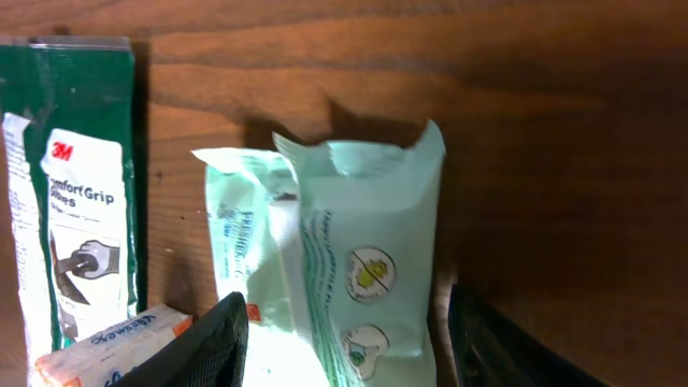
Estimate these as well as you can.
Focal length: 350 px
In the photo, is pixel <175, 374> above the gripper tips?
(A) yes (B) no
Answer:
(B)
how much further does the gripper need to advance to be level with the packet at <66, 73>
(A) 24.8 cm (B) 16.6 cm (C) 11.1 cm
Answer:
(C)
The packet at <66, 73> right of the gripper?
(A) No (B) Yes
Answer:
(A)
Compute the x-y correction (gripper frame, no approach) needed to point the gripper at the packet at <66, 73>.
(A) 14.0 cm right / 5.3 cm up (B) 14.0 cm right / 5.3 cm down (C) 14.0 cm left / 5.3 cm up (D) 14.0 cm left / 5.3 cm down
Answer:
(C)
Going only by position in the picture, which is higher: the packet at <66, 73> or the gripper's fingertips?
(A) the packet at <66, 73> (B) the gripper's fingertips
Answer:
(A)
